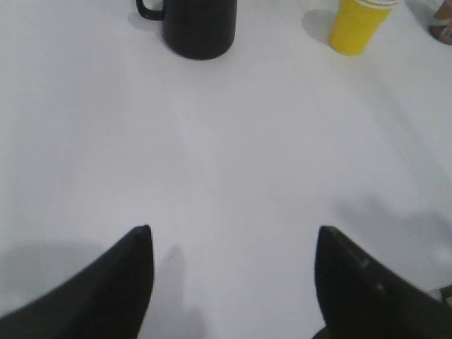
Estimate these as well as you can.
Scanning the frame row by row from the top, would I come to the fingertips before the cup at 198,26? no
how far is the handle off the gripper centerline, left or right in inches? 3.7 in to the left
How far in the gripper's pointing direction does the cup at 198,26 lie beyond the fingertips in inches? around 12.2 in
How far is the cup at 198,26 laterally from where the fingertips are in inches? 1.4 in to the left
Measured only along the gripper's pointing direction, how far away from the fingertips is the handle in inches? around 13.6 in
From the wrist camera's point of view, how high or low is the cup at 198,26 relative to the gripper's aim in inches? 2.7 in up
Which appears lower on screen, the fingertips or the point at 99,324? the point at 99,324
